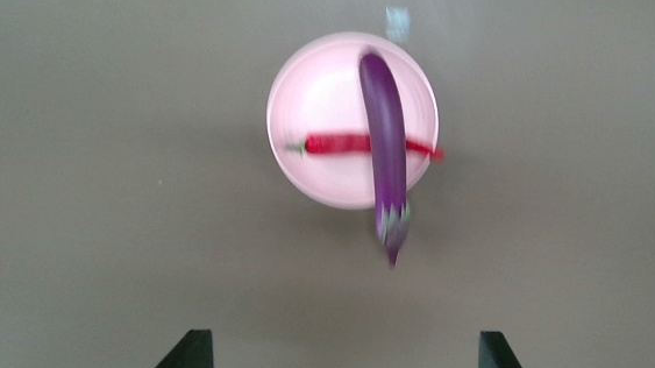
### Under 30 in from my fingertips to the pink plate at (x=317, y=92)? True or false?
True.

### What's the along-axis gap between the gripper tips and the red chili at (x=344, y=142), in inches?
Still 14.9 in.

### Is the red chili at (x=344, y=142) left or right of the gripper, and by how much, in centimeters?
I'd say 2.7 cm to the left.

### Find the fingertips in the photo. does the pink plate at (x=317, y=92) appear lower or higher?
In the photo, the pink plate at (x=317, y=92) appears higher than the fingertips.

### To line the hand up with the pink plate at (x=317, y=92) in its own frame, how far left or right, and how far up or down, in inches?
It's 2.4 in to the left and 4.8 in up.

